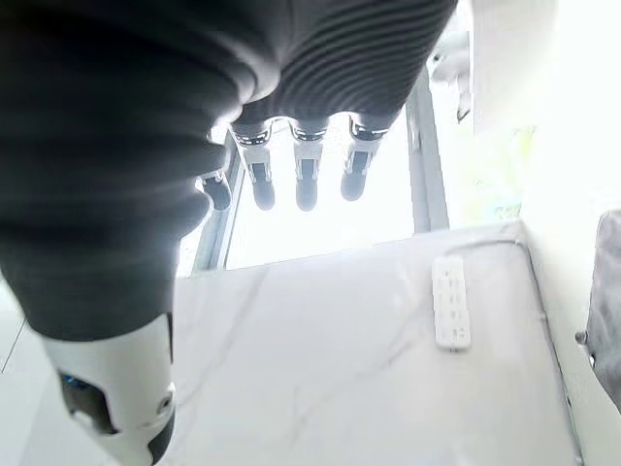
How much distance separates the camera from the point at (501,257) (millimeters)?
695

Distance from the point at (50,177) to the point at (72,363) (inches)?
1.5

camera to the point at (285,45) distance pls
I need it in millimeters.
68

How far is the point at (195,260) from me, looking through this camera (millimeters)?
1107

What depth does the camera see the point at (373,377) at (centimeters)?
70.0

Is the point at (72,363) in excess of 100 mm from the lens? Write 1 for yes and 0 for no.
0

